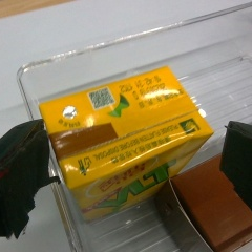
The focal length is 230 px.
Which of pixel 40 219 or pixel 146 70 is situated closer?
pixel 40 219

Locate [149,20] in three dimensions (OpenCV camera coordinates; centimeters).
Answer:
(3.1, -14.2, 30.9)

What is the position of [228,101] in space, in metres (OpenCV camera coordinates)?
(0.109, -0.026, 0.250)

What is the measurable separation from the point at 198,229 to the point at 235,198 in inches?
1.14

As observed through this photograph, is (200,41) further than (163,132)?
Yes

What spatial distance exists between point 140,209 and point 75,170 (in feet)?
0.384

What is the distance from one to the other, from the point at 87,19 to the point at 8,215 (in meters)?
0.292

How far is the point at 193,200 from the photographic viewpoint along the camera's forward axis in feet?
0.438

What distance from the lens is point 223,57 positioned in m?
0.283

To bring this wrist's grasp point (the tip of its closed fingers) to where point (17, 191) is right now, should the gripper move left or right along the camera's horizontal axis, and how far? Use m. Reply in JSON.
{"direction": "left", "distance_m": 0.037}

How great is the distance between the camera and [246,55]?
28.8 centimetres

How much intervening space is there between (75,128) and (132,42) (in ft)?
0.732

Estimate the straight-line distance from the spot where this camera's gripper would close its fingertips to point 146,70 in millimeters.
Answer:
166

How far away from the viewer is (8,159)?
6.5 cm

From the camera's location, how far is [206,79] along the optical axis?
0.264 metres

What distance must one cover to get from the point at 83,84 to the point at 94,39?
7.3cm

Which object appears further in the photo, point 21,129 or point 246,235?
point 246,235

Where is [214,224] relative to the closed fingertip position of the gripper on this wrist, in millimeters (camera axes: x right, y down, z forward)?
(45, 52, 15)

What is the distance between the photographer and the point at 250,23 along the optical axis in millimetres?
321

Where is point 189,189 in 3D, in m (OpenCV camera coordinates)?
(0.037, 0.038, 0.137)

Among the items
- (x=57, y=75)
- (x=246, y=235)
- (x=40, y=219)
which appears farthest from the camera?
(x=57, y=75)

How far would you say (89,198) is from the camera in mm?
102

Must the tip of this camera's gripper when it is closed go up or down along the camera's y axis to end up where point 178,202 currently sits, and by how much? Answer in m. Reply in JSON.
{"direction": "down", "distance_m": 0.043}

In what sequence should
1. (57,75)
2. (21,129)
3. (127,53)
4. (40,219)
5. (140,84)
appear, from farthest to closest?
(127,53)
(57,75)
(40,219)
(140,84)
(21,129)

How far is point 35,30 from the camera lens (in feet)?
0.934

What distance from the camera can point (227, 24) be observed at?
12.46 inches
